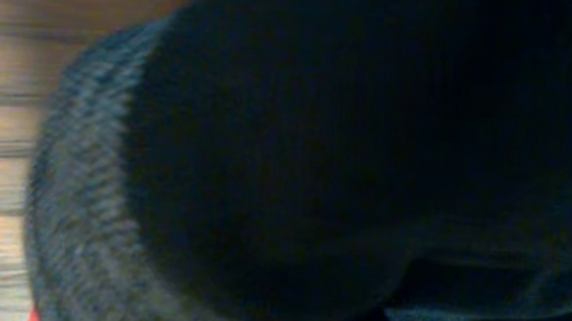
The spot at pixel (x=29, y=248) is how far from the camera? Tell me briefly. The spot at pixel (x=29, y=248) sits 9.2cm from the camera.
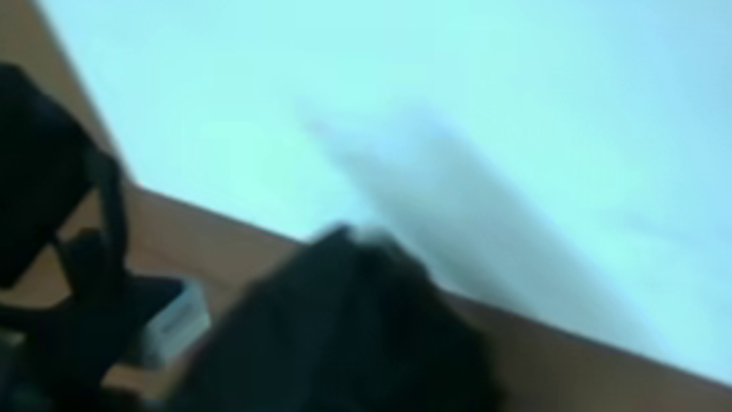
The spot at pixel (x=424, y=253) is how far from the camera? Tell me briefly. The spot at pixel (x=424, y=253) sits 78.9cm from the camera.
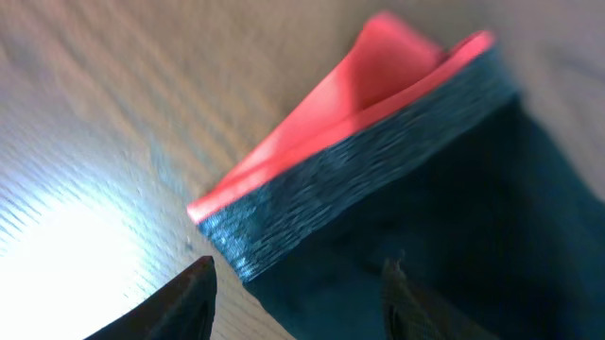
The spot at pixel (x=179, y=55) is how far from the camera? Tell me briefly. The spot at pixel (x=179, y=55) sits 16.5cm from the camera.
